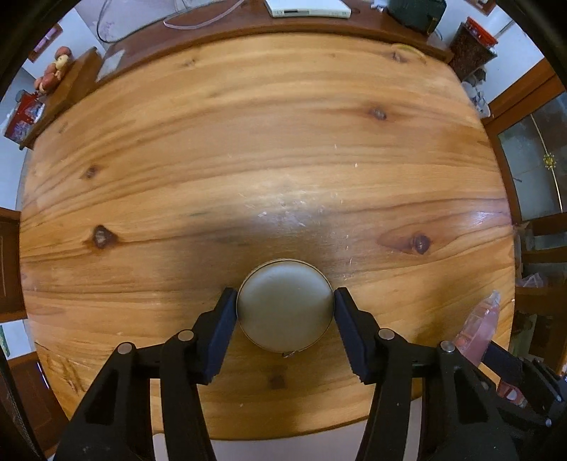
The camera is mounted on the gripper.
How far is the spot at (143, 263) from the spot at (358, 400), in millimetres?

Approx. 196 mm

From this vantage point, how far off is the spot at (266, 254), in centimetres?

Approx. 14 cm

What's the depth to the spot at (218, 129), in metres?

Approx. 0.15 m

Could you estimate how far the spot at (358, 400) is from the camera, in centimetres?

Approx. 13 cm

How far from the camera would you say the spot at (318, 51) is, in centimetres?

Approx. 16 cm

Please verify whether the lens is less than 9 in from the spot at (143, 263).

Yes

